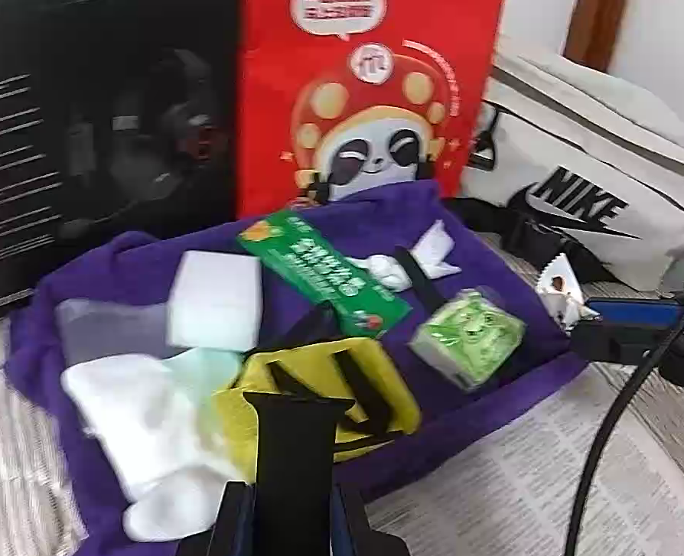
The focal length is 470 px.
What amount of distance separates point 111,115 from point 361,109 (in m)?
0.185

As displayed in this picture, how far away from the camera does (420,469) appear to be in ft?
0.776

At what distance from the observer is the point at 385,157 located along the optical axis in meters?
0.396

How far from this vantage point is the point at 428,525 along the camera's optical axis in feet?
0.732

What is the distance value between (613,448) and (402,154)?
0.290 meters

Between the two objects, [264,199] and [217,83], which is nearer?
[217,83]

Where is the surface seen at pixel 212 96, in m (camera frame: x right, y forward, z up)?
(-0.083, 0.296, 0.127)

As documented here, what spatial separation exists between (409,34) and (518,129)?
0.151m

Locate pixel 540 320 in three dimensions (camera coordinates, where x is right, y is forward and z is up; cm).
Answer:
(15.0, 33.2, -2.6)

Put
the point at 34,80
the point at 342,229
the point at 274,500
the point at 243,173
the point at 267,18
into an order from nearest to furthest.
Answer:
the point at 274,500, the point at 34,80, the point at 267,18, the point at 243,173, the point at 342,229

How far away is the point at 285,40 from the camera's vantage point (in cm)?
29.6

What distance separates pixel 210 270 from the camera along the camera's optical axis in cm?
29.1

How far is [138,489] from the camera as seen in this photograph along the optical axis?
17.5cm

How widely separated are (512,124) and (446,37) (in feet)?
0.378

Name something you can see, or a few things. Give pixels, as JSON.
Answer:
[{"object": "black strap", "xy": [363, 391]}]

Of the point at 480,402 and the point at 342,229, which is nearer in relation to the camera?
the point at 480,402

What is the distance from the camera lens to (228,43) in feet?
0.912

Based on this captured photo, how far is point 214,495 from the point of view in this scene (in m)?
0.174
